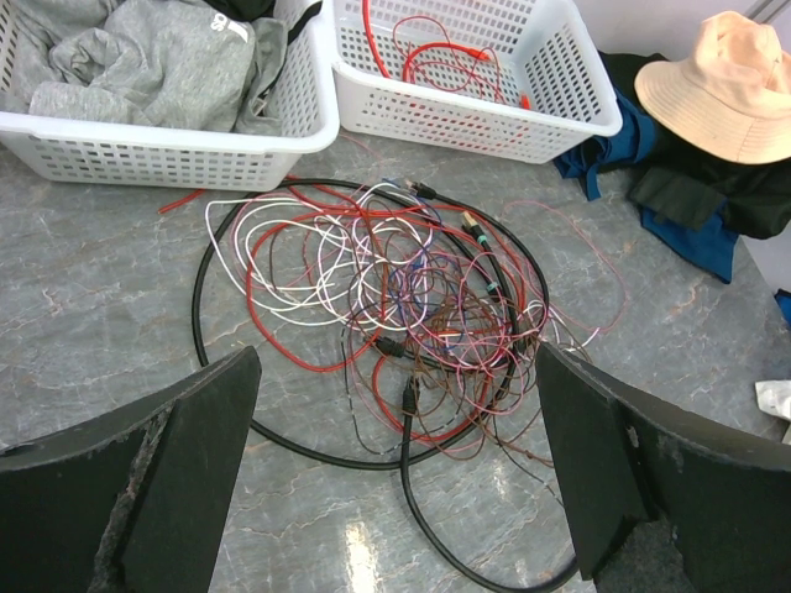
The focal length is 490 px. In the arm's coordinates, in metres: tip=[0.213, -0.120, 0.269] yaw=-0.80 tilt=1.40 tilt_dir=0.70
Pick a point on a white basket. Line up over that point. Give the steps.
White basket: at (62, 148)
Where the gripper would land: (274, 480)
Gap right in the picture ≈ -0.183 m
Gap up in the picture ≈ 0.200 m
Picture right, in the arm's axes = (cos(yaw), sin(yaw)) = (cos(-0.80), sin(-0.80)) = (0.697, -0.717)
Picture up, in the arm's axes = (-sin(yaw), cos(yaw)) = (0.717, 0.697)
Move = gap right × picture right + gap up × picture up = -0.183 × (0.697, -0.717) + 0.200 × (0.717, 0.697) = (0.016, 0.271) m
New position = tip + move = (0.213, -0.120) + (0.016, 0.271) = (0.229, 0.151) m
Distance to move = √(0.016² + 0.271²) = 0.271 m
Lined up already (within 0.02 m)? 0.271 ≥ 0.02, so no
